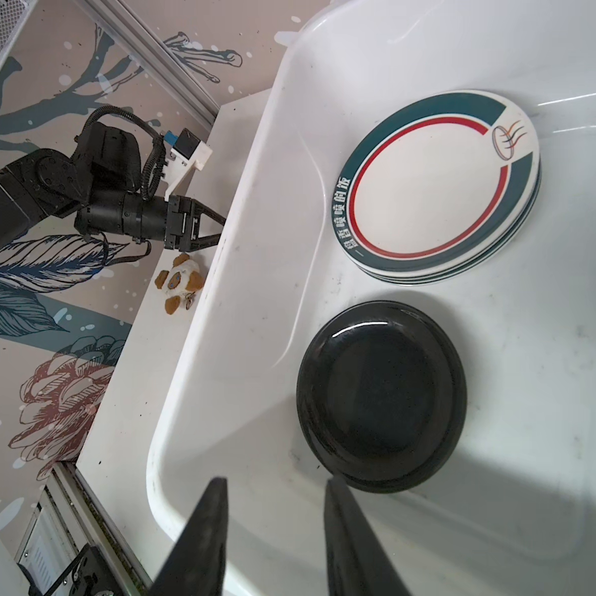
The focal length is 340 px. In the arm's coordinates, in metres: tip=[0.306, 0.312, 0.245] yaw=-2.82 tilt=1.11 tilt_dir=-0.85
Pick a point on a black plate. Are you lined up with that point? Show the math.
Black plate: at (379, 377)
Where the gripper would land if it went straight down: (463, 494)
Offset right in the picture: about -0.044 m
Offset up in the picture: about 0.089 m
Picture right, in the arm's axes = (cos(yaw), sin(yaw)) = (cos(-2.82), sin(-2.82)) = (-0.949, -0.316)
Picture up, in the arm's axes = (-sin(yaw), cos(yaw)) = (0.316, -0.949)
Move = offset right * picture right + offset up * picture up = -0.044 * (-0.949, -0.316) + 0.089 * (0.316, -0.949) = (0.070, -0.071) m
New position = tip + move = (0.306, 0.312) + (0.070, -0.071) = (0.376, 0.241) m
Length of the move = sqrt(0.070^2 + (-0.071)^2) = 0.100 m
Lined up (within 0.02 m)? 0.100 >= 0.02, so no
